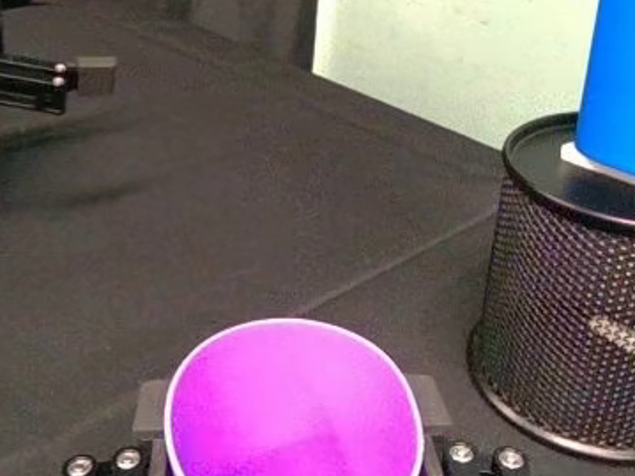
Straight-line distance, the purple cup at 289,452 to the surface at 481,360? No need to be exact. Say it as you would aloud.
Answer: thirteen centimetres
Could you work out the distance between the surface at 220,376 and the surface at 87,425? No need to be exact. Say it as you would aloud.
Answer: twelve centimetres
I'm checking: the purple cup at 289,452 further than 10 centimetres from the camera?
Answer: yep
What distance separates the surface at 400,243 from the surface at 496,110? No need to be exact. Say it as you would aloud.
Answer: fifty centimetres
Give me the depth of the surface at 400,243. No need to be exact. Say it as you would aloud.
Answer: thirty-eight centimetres
Give me the range from the camera to the surface at 220,376. No need to be exact. Say it as you would aloud.
Answer: sixteen centimetres
camera to the surface at 496,110 distance pls
No need to be exact. Say it as you would aloud.
Answer: eighty-three centimetres
